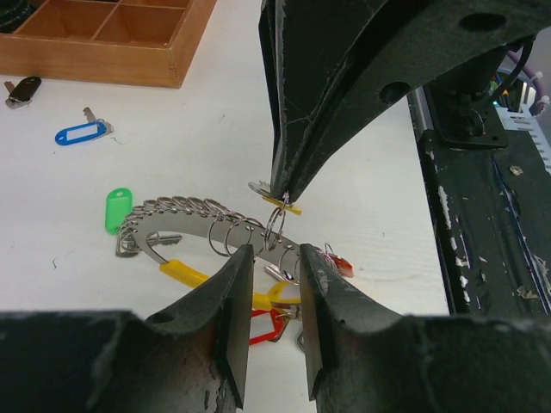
> Would shoving the green-tagged key at (119, 198) leftward bring it closer to the middle of the picture?
A) no B) yes
A) no
> To get the green-tagged key at (119, 198) closer to the gripper, should someone slide it left or right in the camera image?
A) left B) right
B) right
> Does the left side of the frame lie nearer to the wooden compartment tray at (123, 32) than the right side does?
A) no B) yes
B) yes
